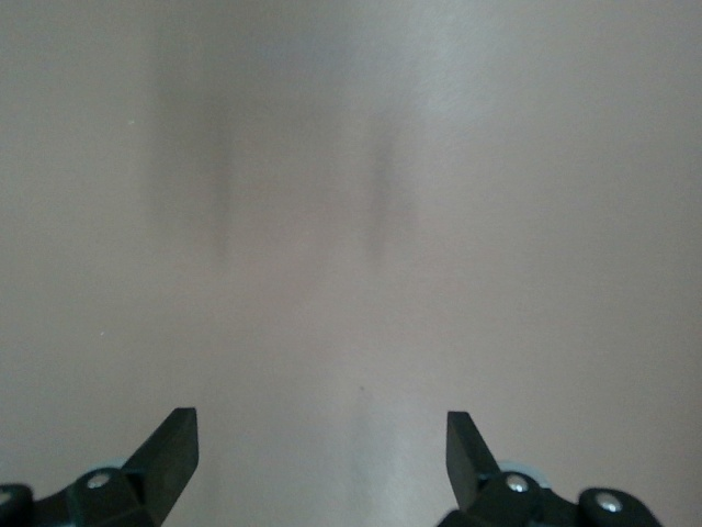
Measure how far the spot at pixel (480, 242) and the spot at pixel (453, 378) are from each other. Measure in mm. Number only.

87

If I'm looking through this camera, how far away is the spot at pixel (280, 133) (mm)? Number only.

259

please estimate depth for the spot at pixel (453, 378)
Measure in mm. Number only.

268

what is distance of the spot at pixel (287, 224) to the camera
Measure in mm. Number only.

262

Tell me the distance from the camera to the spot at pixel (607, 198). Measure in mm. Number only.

262

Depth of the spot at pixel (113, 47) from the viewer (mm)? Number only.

256

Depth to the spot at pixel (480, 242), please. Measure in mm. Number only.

263

